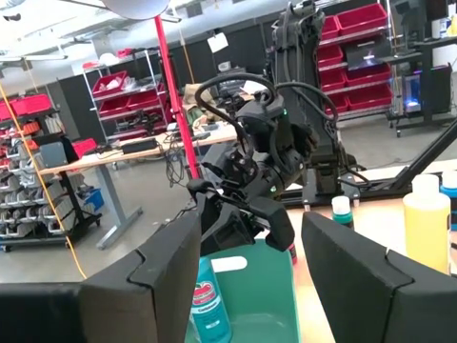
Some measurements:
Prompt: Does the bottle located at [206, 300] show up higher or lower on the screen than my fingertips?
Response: Lower

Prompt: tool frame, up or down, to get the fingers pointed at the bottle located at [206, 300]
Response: Down

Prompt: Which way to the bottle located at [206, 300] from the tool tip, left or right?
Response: Left

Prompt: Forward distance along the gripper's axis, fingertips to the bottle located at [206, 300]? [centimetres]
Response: 20.0 centimetres

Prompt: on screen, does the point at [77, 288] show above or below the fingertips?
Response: Below

